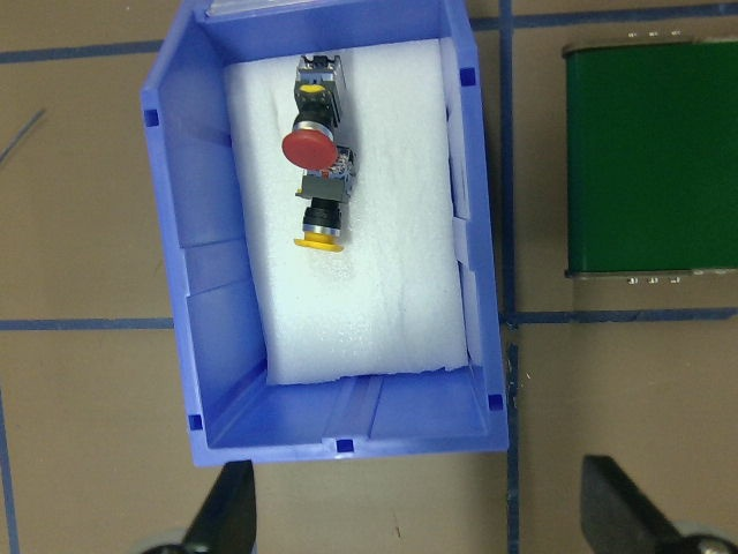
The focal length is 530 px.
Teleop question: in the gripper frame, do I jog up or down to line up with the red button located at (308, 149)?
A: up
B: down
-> A
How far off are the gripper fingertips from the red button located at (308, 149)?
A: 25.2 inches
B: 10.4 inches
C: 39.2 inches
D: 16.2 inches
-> B
